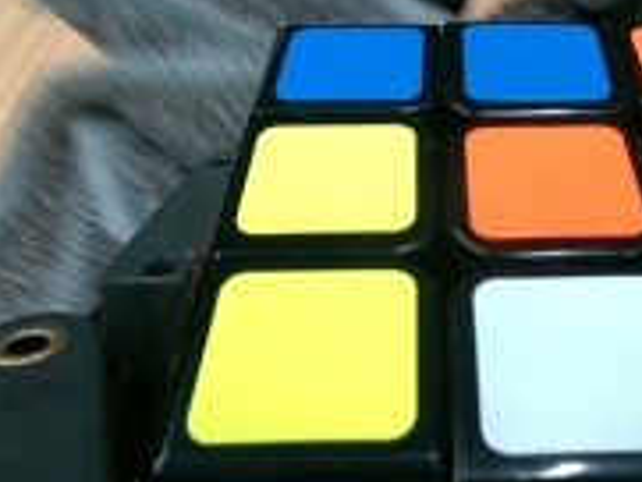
Q: I want to know how far the cube at (548, 246) is from the camera.
A: 7.0 cm.
Q: What is the distance between pixel (608, 101) and the cube at (548, 246), measured point to point?
A: 2.4 cm.
Q: How much distance separates the camera from pixel (608, 101)?
A: 8.3 cm.
Q: what depth is pixel (601, 210) at
A: 7.3 cm.
